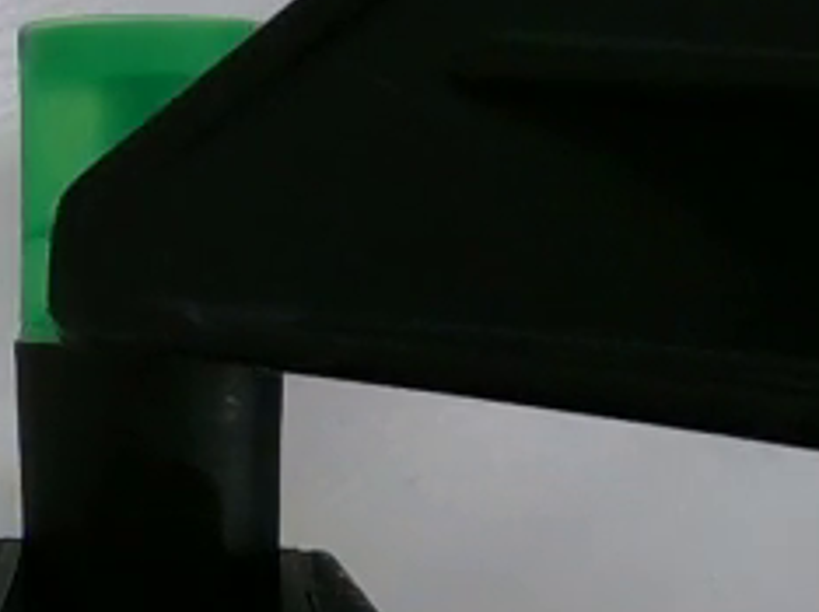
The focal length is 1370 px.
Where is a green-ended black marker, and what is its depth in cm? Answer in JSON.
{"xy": [148, 456], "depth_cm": 13.2}
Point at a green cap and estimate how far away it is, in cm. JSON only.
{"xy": [103, 75], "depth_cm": 13.5}
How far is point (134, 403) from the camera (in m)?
0.130
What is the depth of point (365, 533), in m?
0.294
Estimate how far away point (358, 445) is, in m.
0.296
